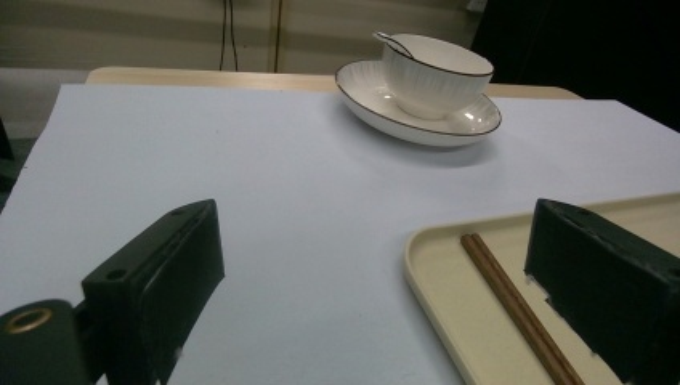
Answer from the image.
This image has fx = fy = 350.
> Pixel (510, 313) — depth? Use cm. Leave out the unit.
20
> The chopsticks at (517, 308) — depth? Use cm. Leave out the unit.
20
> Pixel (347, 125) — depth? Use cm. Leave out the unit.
34
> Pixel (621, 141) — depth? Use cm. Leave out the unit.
46
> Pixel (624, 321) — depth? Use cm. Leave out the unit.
7
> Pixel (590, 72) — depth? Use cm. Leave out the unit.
107
